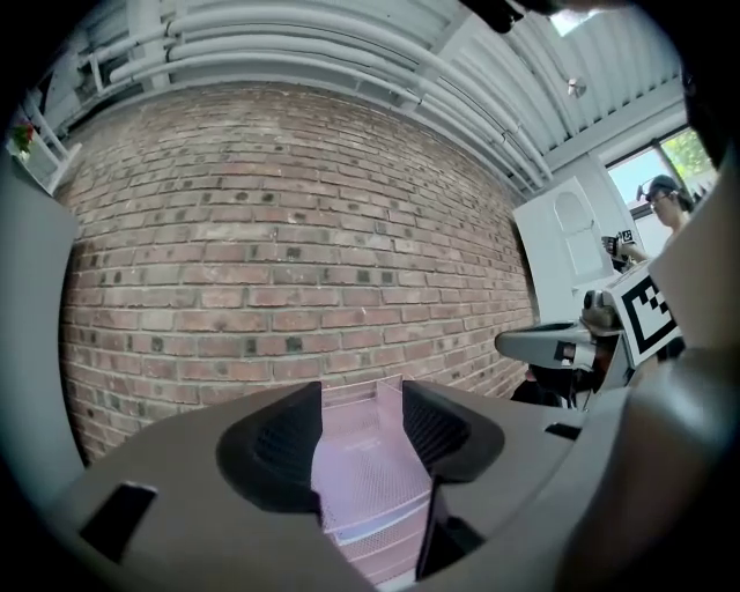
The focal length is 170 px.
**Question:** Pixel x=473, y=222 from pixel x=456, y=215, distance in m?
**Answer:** Around 0.15 m.

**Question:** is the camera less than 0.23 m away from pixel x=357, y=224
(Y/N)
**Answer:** N.

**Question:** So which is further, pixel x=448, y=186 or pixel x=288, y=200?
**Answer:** Pixel x=448, y=186.

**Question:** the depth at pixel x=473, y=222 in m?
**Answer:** Around 0.83 m.

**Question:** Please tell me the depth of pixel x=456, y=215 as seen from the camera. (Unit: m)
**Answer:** Around 0.77 m.

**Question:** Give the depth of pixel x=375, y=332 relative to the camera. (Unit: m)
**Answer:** Around 0.49 m.

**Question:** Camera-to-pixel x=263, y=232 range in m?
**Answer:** Around 0.41 m.

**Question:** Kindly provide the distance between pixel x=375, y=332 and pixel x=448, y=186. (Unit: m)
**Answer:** Around 0.87 m.

